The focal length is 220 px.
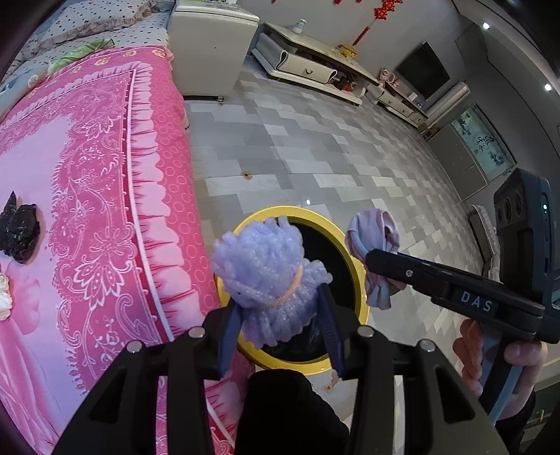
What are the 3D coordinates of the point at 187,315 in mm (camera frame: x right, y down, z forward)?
(-92, 76, 193)

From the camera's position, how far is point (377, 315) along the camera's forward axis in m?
0.971

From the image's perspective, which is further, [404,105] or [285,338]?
[404,105]

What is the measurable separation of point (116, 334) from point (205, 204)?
72.2cm

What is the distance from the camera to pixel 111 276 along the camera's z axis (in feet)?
0.530

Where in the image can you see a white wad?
[4,298]

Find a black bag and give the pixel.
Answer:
(18, 231)

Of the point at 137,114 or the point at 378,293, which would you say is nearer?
the point at 378,293

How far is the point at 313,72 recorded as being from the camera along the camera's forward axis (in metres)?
1.550

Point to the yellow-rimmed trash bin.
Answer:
(361, 280)

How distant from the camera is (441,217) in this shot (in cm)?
200.6

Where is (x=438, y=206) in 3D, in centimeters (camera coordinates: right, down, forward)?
(193.8, -39.5, 209.8)

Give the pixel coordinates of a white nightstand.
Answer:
[210,53]

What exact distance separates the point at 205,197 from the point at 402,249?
4.113 feet

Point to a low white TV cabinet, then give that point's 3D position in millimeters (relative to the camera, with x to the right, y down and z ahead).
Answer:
(308,67), at (258, -1548, 1470)

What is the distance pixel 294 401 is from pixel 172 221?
249mm

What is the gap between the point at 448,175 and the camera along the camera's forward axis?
10.963ft

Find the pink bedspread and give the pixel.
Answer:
(88,158)

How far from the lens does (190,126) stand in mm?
939

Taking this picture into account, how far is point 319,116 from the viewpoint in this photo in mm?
1552

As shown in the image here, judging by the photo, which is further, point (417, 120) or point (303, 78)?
point (417, 120)

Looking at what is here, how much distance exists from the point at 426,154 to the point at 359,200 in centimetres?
297.9

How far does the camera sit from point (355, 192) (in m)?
1.286
